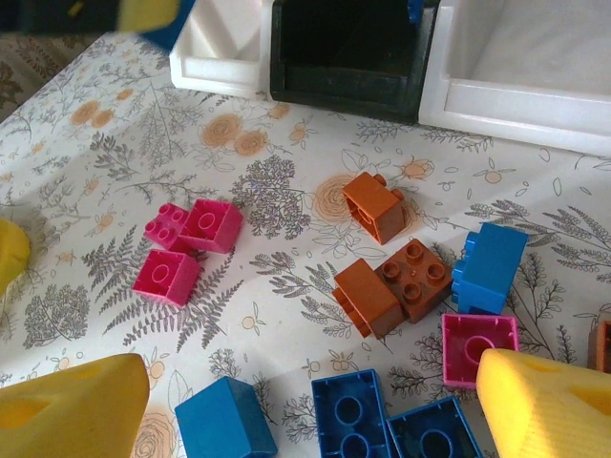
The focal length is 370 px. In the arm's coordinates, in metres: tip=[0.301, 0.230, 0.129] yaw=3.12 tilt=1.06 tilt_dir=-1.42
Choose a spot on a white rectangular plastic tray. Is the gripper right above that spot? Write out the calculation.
White rectangular plastic tray: pixel (518, 71)
Going straight down, the gripper lands at: (375, 418)
Offset right in the picture: about 0.129 m
Offset up in the picture: about 0.218 m
Picture right, in the arm's axes = (cos(yaw), sin(yaw)) = (cos(3.12), sin(3.12)) = (-1.000, 0.022)
Picture up, in the arm's axes = (-sin(yaw), cos(yaw)) = (-0.022, -1.000)
Move = offset right * picture right + offset up * picture up = 0.129 * (-1.000, 0.022) + 0.218 * (-0.022, -1.000) = (-0.134, -0.215) m
New position = tip + move = (0.301, 0.230) + (-0.134, -0.215) = (0.167, 0.015) m
Distance to move = sqrt((-0.134)^2 + (-0.215)^2) = 0.253 m
Lined up (within 0.02 m)? 0.253 >= 0.02, so no
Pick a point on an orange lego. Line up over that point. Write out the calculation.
Orange lego: pixel (374, 205)
Going straight down, the gripper lands at: (375, 418)
Offset right in the picture: about 0.015 m
Offset up in the picture: about 0.105 m
Picture right, in the arm's axes = (cos(yaw), sin(yaw)) = (cos(3.12), sin(3.12)) = (-1.000, 0.022)
Picture up, in the arm's axes = (-sin(yaw), cos(yaw)) = (-0.022, -1.000)
Move = offset right * picture right + offset up * picture up = 0.015 * (-1.000, 0.022) + 0.105 * (-0.022, -1.000) = (-0.017, -0.105) m
New position = tip + move = (0.301, 0.230) + (-0.017, -0.105) = (0.284, 0.125) m
Distance to move = sqrt((-0.017)^2 + (-0.105)^2) = 0.106 m
Already lined up (within 0.02 m)? 0.106 >= 0.02, so no
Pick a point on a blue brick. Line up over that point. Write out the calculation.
Blue brick: pixel (433, 429)
Going straight down, the gripper lands at: (375, 418)
Offset right in the picture: about 0.025 m
Offset up in the picture: about -0.006 m
Picture right, in the arm's axes = (cos(yaw), sin(yaw)) = (cos(3.12), sin(3.12)) = (-1.000, 0.022)
Picture up, in the arm's axes = (-sin(yaw), cos(yaw)) = (-0.022, -1.000)
Move = offset right * picture right + offset up * picture up = 0.025 * (-1.000, 0.022) + (-0.006) * (-0.022, -1.000) = (-0.025, 0.007) m
New position = tip + move = (0.301, 0.230) + (-0.025, 0.007) = (0.276, 0.237) m
Distance to move = sqrt((-0.025)^2 + 0.007^2) = 0.026 m
Already lined up (within 0.02 m)? 0.026 >= 0.02, so no
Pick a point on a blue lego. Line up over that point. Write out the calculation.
Blue lego: pixel (221, 420)
Going straight down, the gripper lands at: (375, 418)
Offset right in the picture: about -0.071 m
Offset up in the picture: about 0.001 m
Picture right, in the arm's axes = (cos(yaw), sin(yaw)) = (cos(3.12), sin(3.12)) = (-1.000, 0.022)
Picture up, in the arm's axes = (-sin(yaw), cos(yaw)) = (-0.022, -1.000)
Move = offset right * picture right + offset up * picture up = -0.071 * (-1.000, 0.022) + 0.001 * (-0.022, -1.000) = (0.071, -0.003) m
New position = tip + move = (0.301, 0.230) + (0.071, -0.003) = (0.372, 0.227) m
Distance to move = sqrt(0.071^2 + (-0.003)^2) = 0.071 m
Already lined up (within 0.02 m)? 0.071 >= 0.02, so no
